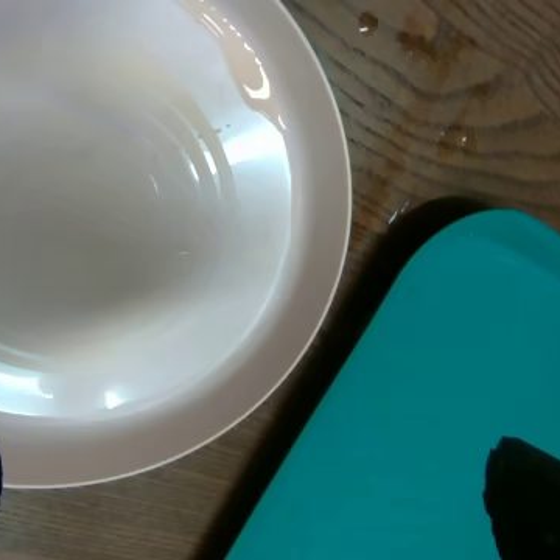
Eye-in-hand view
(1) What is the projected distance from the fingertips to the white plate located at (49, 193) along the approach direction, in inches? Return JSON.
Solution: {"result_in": 3.9}
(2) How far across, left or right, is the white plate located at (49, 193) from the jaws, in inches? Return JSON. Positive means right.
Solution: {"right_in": -2.6}
